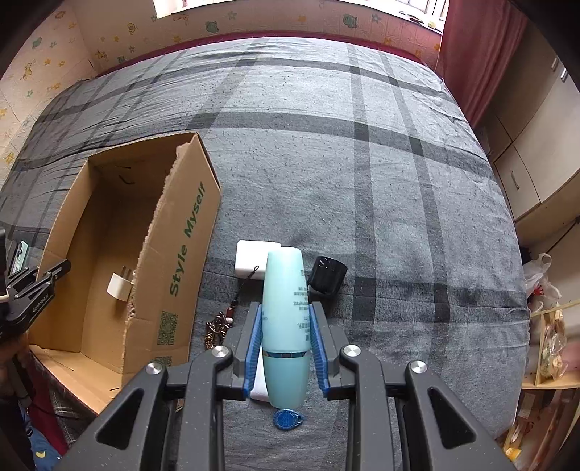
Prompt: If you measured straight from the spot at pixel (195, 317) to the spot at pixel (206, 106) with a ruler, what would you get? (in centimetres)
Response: 42.1 centimetres.

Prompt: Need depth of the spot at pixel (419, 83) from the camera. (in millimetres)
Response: 439 millimetres.

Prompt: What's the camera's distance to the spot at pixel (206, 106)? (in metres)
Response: 0.385 metres.

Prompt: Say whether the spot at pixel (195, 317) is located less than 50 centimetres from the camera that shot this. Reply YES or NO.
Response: YES.

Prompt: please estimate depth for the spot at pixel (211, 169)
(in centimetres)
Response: 25.0 centimetres.

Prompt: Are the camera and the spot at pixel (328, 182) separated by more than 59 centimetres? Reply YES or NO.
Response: NO.

